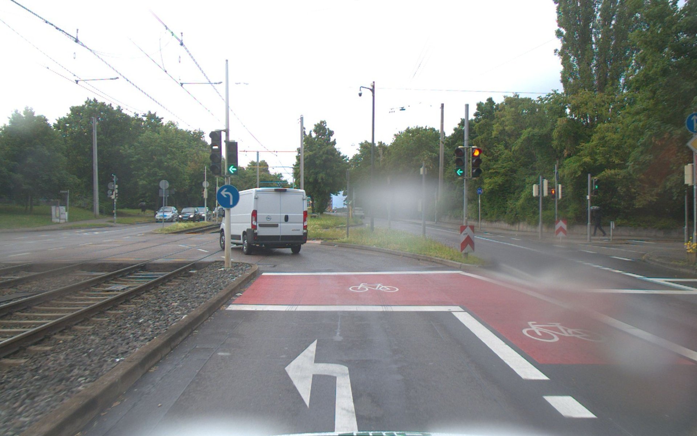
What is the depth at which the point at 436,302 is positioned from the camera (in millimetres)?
10007

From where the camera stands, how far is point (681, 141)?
18.8 m

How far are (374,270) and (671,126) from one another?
1159 cm

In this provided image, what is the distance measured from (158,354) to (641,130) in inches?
775

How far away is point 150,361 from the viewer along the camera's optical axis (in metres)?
5.61

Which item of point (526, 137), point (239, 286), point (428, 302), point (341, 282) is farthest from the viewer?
point (526, 137)

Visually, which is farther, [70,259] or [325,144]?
[325,144]

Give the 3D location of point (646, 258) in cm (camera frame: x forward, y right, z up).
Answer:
(1985, 991, -141)

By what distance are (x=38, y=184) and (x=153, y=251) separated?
38.4m

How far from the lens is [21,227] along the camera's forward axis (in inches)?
1820

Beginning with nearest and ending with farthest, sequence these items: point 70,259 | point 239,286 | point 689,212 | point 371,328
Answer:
point 371,328 → point 239,286 → point 70,259 → point 689,212

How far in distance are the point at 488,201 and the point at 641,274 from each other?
33105 mm

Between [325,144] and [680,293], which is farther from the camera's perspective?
[325,144]

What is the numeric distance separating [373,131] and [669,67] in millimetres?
16051

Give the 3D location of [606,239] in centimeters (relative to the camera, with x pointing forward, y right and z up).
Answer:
(3081, 1326, -124)

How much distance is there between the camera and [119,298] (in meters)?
10.9

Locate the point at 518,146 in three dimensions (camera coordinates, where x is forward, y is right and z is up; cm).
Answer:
(4088, 1146, 454)

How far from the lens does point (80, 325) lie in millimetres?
8706

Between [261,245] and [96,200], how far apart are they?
1930 inches

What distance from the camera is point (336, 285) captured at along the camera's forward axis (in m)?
12.0

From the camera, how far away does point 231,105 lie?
600 inches

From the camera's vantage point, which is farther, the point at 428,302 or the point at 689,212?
the point at 689,212

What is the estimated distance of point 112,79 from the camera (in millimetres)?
18946
